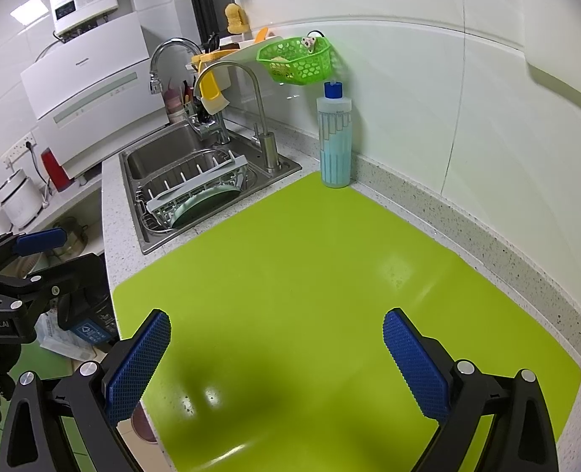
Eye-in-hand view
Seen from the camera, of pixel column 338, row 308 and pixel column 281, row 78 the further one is pixel column 281, row 78.
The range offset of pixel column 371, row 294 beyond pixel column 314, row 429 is 12 centimetres.
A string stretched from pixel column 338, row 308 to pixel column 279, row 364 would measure 11 centimetres.
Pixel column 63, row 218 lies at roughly 106 centimetres from the camera.
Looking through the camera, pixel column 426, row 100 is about 31 centimetres away.
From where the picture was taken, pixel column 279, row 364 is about 29 centimetres away.
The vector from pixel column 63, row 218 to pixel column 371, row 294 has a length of 160 centimetres.
